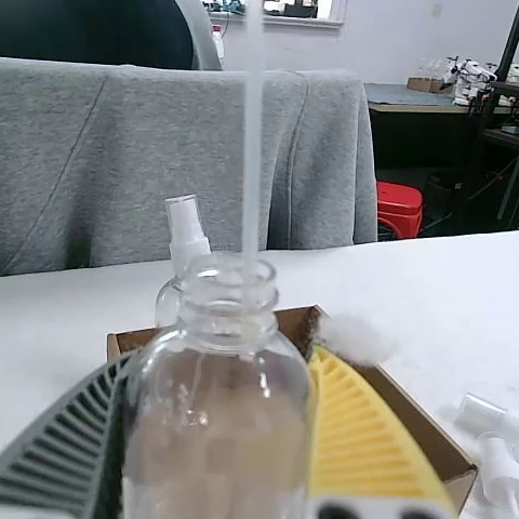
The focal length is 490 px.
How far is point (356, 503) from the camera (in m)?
0.08
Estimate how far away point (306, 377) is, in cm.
11.1
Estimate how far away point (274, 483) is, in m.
0.10
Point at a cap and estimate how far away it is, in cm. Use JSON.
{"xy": [187, 238], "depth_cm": 26.4}
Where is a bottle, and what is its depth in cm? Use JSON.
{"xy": [218, 400], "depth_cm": 10.4}
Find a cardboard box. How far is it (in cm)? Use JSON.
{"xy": [452, 464], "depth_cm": 23.4}
